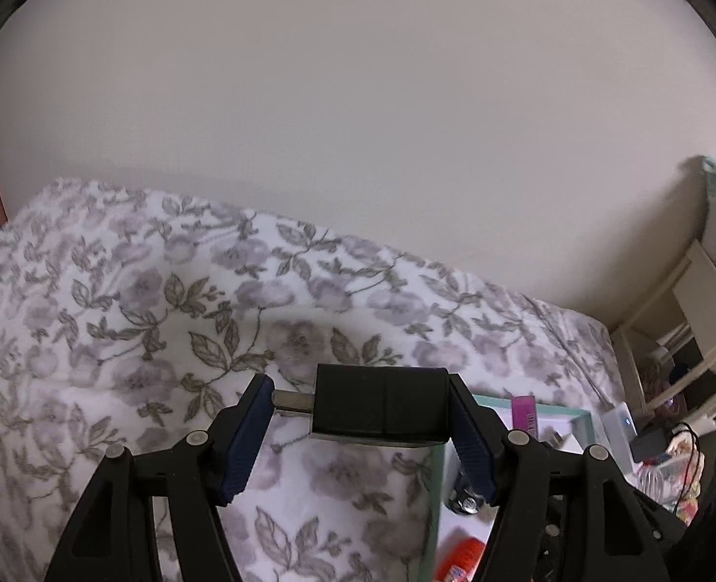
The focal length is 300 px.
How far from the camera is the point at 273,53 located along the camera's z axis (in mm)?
284

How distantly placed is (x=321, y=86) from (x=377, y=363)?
33.9cm

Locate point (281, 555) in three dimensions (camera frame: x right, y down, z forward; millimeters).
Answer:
(-60, 209, 163)

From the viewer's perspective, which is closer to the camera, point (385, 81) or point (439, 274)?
point (385, 81)

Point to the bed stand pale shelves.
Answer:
(687,318)

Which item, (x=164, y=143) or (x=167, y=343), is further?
(x=164, y=143)

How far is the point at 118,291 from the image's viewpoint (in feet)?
0.917

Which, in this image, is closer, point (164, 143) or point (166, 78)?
point (166, 78)

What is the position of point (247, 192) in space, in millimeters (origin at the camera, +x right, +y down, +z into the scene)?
(-169, -152, 424)

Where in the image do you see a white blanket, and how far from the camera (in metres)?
[112, 318], 0.255 metres

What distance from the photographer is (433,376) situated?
4.28 inches

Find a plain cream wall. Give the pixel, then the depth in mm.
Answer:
[356, 137], 353 mm

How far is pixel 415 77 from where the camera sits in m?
0.289

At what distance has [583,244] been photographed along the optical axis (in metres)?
0.390

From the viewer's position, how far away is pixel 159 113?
342 millimetres

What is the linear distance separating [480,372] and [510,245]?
0.212 m

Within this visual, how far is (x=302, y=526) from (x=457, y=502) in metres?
0.135

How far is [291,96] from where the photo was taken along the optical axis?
0.324m

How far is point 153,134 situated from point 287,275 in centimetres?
35.7

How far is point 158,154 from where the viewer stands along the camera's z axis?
38.8 cm
